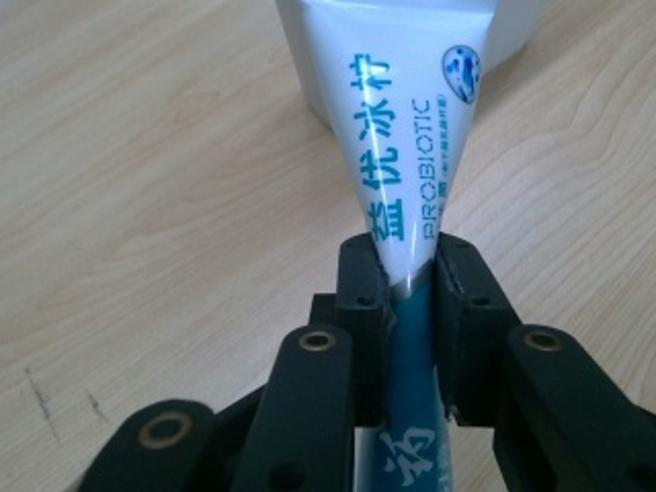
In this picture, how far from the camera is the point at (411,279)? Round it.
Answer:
9cm
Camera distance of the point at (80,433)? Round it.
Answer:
21cm
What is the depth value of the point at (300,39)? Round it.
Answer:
21cm
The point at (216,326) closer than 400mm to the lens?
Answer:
yes
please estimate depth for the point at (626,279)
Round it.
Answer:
21cm
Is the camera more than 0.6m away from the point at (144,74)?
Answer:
no
